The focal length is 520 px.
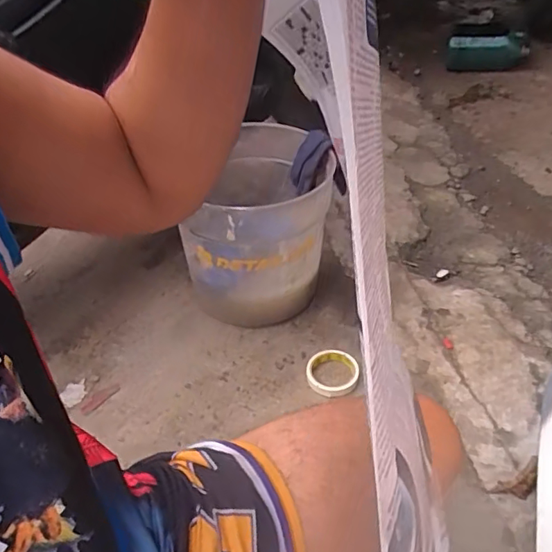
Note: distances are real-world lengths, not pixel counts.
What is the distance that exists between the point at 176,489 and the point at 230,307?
2.085ft

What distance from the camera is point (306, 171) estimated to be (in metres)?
0.995

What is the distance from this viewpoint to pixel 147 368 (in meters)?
0.977

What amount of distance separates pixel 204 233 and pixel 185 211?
1.534 feet

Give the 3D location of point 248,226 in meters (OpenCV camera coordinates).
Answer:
(-0.045, -0.081, 0.850)

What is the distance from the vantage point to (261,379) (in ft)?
3.070

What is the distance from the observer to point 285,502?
460 millimetres

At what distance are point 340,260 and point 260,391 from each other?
1.277ft

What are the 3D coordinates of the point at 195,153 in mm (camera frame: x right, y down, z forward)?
(-56, -86, 363)

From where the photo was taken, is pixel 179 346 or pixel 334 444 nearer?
pixel 334 444

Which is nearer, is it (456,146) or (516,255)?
(516,255)

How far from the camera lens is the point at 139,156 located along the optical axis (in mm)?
368

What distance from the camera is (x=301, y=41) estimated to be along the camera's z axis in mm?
397

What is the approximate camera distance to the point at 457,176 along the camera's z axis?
1.381 meters

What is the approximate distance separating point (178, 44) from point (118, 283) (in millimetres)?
916

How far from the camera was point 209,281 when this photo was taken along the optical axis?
0.974m

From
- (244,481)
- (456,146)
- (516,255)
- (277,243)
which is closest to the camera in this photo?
(244,481)

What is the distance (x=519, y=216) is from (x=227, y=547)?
1083 millimetres

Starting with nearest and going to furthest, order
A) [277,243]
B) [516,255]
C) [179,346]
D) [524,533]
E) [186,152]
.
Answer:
[186,152] → [524,533] → [277,243] → [179,346] → [516,255]

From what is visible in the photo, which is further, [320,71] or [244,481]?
[244,481]

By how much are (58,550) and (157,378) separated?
0.711m

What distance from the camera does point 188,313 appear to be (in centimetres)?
106.9

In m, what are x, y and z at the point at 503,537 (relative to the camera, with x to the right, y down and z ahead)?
(0.307, 0.353, 0.698)
